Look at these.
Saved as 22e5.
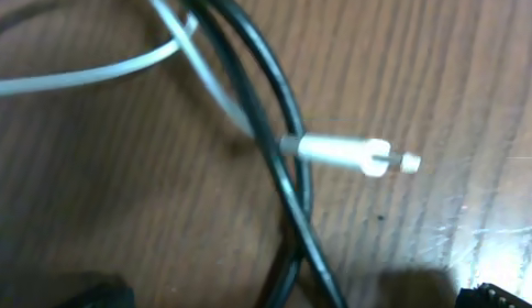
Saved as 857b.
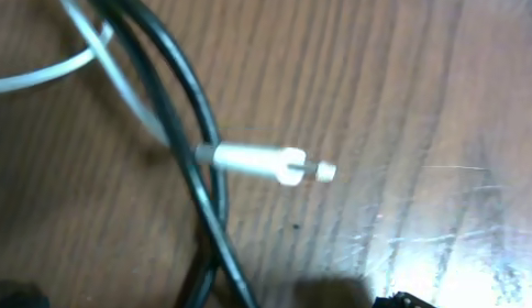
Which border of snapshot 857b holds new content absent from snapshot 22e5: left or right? right
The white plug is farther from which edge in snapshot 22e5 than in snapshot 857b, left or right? left
